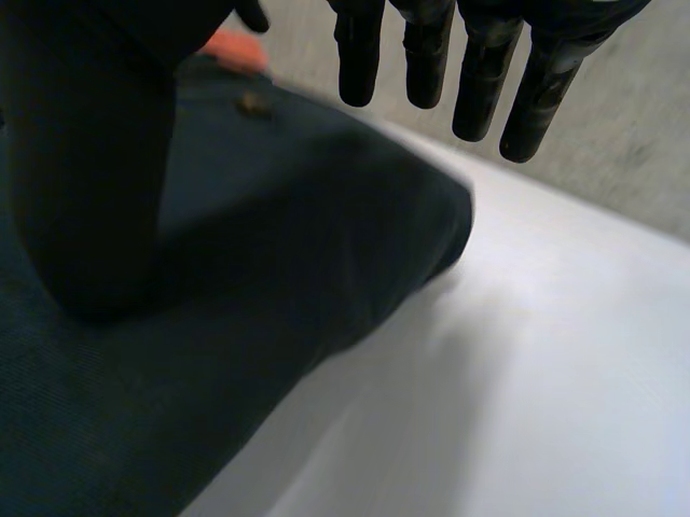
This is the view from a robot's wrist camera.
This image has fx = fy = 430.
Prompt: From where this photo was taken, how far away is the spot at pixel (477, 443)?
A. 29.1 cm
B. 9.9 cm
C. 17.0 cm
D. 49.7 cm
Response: C

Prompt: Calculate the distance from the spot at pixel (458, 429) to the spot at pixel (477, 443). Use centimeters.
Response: 0.9 cm

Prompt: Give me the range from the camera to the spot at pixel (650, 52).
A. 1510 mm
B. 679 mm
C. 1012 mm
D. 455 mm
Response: D

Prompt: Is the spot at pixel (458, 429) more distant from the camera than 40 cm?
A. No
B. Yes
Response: A

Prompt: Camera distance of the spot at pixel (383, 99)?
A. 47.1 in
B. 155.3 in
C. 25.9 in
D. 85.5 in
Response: C

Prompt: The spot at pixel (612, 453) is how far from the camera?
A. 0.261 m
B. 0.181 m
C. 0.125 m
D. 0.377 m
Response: B

